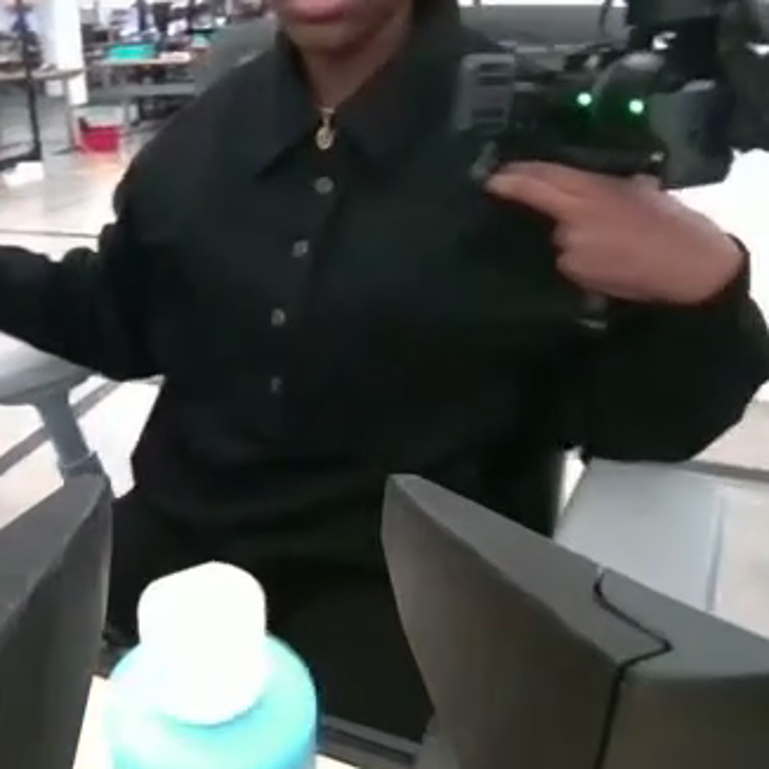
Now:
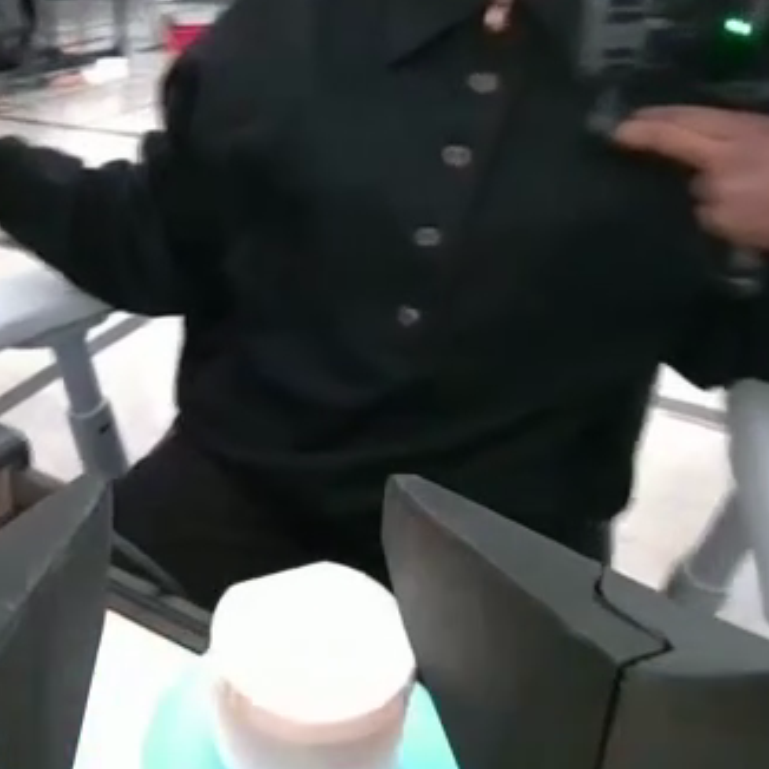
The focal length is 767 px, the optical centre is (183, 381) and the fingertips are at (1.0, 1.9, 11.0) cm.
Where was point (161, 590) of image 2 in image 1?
[116, 640]
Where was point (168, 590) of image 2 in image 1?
[122, 639]
